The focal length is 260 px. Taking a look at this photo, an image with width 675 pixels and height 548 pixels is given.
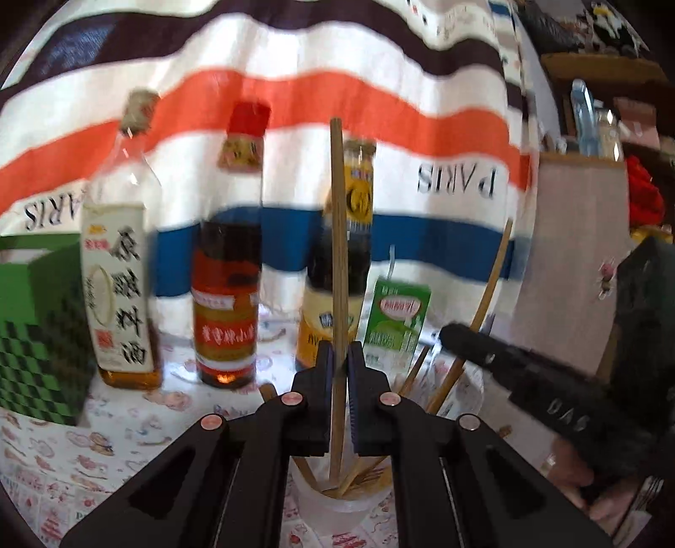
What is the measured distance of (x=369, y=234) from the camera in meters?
0.234

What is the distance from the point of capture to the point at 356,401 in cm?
7.9

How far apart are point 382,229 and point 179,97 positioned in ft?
0.846

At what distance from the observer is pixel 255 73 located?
0.186m

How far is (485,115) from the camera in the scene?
0.213m

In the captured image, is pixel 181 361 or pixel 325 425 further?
pixel 181 361

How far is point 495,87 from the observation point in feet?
0.670

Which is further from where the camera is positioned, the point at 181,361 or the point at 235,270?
the point at 181,361

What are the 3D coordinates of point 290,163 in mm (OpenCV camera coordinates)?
(-42, -108, 218)

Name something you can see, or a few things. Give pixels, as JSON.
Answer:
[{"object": "chopstick", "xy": [338, 253]}, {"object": "worktop", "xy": [55, 447]}]

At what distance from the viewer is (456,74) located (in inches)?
9.07

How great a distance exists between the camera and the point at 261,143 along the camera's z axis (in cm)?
18.6

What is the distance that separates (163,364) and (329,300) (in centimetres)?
17.9

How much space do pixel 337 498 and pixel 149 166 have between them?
31.5 centimetres

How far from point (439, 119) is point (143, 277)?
369mm

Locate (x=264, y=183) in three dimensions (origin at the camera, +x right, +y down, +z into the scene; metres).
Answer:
(-0.066, -0.091, 0.222)

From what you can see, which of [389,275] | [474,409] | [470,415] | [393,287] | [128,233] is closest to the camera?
[470,415]

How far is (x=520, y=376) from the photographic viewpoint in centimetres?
8.8
